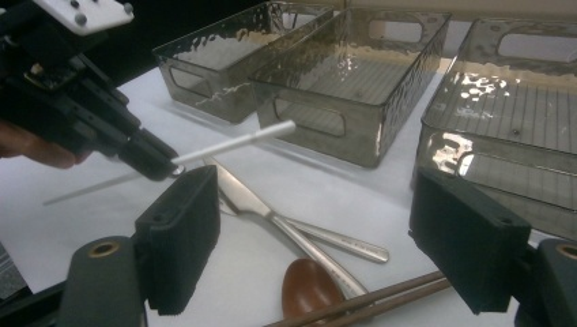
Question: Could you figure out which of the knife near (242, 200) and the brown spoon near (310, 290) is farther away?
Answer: the knife

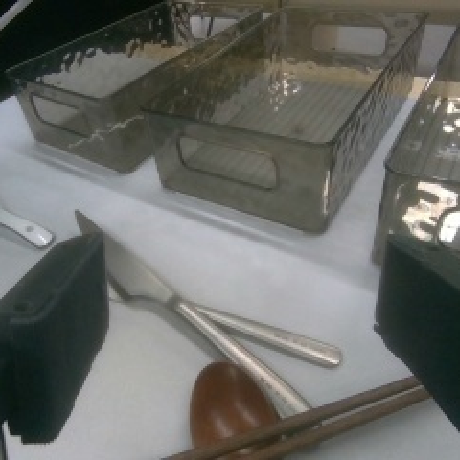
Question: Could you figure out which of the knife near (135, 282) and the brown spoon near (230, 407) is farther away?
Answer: the knife

